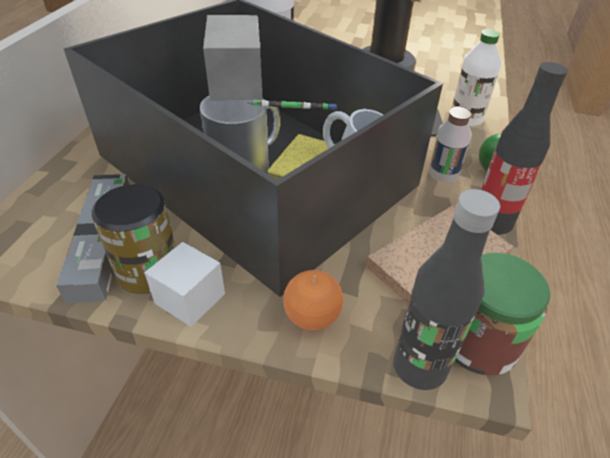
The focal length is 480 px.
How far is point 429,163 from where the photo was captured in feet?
2.524

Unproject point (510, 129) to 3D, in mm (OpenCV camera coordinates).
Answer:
(250, -121, 567)

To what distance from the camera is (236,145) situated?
654 millimetres

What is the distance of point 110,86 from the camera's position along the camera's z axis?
1.977ft

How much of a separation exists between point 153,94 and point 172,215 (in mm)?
226

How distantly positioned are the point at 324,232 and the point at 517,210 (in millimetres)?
268

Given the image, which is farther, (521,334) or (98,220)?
(98,220)

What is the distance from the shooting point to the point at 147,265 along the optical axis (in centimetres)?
53.8

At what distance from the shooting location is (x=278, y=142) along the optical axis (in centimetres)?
79.6

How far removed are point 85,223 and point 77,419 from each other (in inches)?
25.14

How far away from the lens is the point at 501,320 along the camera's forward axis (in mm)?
433

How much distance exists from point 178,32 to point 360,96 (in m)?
0.299

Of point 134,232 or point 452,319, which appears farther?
point 134,232

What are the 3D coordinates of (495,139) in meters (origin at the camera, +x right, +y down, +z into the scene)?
(0.291, -0.136, 0.714)

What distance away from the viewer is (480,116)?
2.778 ft

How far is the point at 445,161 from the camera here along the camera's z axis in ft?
2.329

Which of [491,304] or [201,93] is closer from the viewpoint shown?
[491,304]
